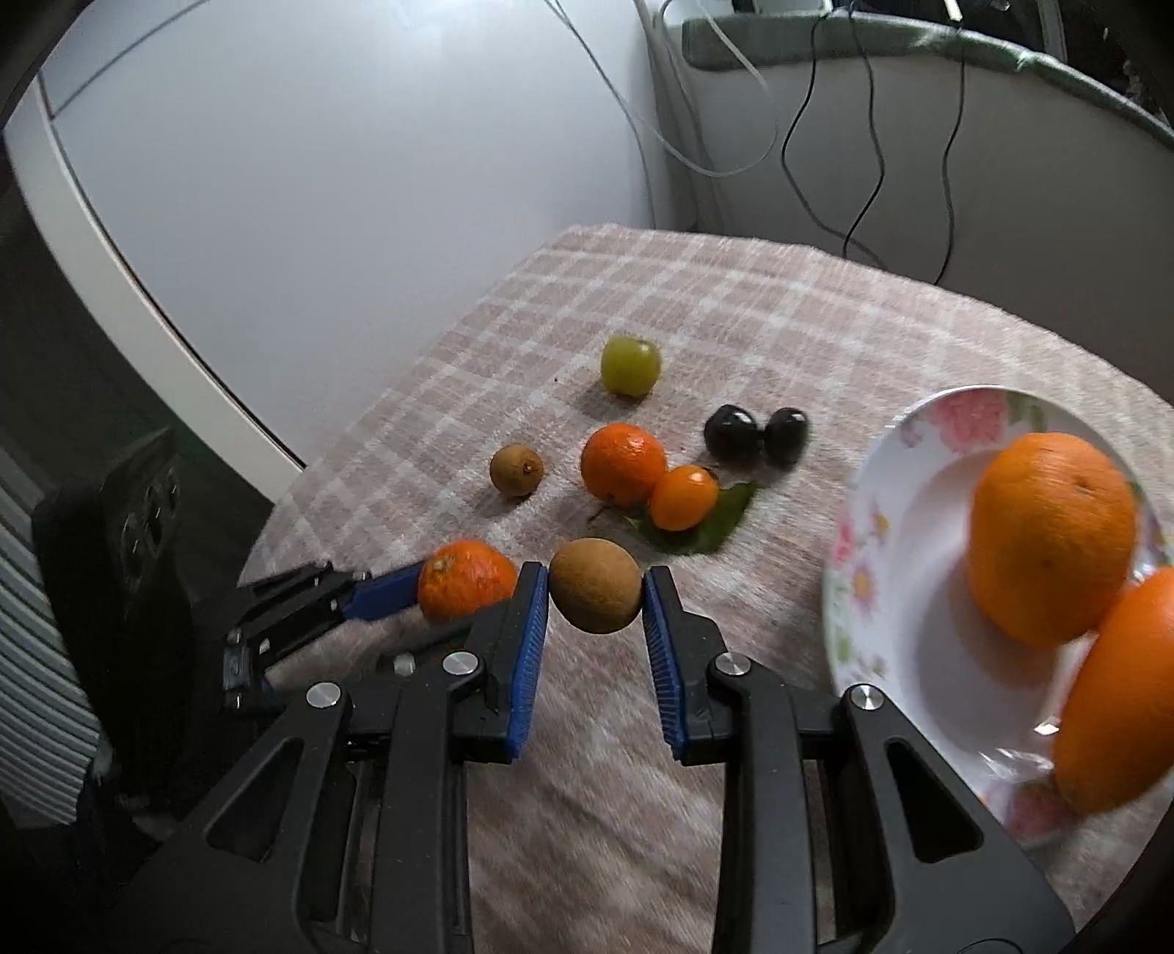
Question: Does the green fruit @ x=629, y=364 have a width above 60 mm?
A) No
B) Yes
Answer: A) No

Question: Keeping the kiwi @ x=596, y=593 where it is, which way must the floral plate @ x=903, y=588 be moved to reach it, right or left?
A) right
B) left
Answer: B) left

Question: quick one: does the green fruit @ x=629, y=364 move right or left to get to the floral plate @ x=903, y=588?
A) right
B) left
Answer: A) right

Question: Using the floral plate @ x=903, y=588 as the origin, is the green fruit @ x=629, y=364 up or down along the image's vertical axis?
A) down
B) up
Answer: B) up

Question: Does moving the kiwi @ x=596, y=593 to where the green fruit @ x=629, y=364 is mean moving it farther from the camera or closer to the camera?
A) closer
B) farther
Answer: B) farther

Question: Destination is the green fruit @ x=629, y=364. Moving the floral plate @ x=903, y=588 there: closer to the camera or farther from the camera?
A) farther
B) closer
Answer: A) farther

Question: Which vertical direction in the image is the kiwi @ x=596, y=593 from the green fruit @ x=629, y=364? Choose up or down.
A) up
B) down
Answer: B) down

